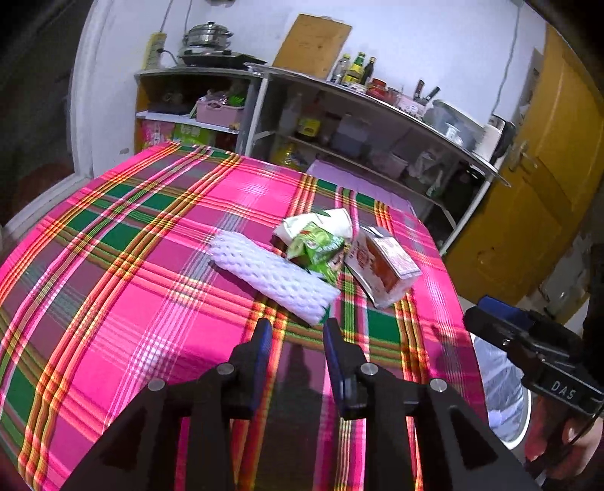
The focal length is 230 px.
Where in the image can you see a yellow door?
[547,181]

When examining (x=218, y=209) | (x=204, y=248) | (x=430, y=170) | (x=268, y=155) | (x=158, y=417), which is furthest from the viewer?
(x=268, y=155)

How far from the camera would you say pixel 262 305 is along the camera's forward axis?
192 mm

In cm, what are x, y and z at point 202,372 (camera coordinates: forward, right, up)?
(13.5, -6.6, -7.3)

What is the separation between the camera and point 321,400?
0.146m

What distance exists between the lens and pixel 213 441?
4.6 centimetres

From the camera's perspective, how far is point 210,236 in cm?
23.2

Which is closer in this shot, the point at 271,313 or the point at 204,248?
the point at 271,313

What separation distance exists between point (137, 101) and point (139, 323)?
1.327 meters

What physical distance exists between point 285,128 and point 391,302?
1118mm

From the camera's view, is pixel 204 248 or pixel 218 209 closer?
pixel 204 248

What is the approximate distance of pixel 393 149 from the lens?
1.106m

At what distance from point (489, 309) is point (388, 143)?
3.997 feet

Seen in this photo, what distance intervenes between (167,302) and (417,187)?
1.235 metres

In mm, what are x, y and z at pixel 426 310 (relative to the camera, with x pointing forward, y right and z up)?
(246, 153, -56)

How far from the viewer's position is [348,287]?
238 millimetres

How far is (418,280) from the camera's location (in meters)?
0.285

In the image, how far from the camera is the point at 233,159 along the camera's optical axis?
0.386 meters
